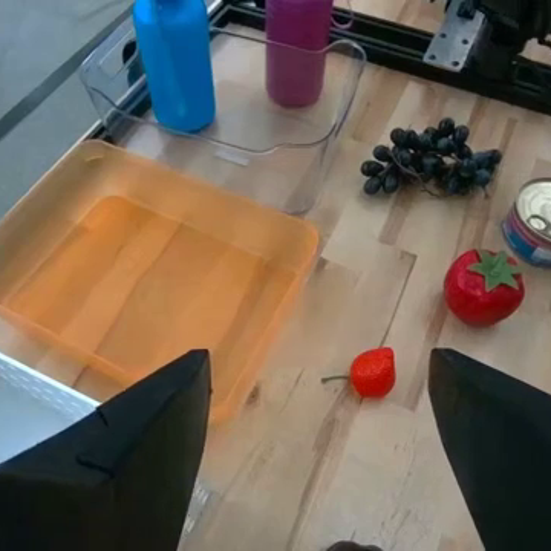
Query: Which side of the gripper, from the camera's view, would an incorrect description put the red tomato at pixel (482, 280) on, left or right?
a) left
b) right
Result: a
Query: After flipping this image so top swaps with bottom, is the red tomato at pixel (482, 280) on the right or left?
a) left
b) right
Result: b
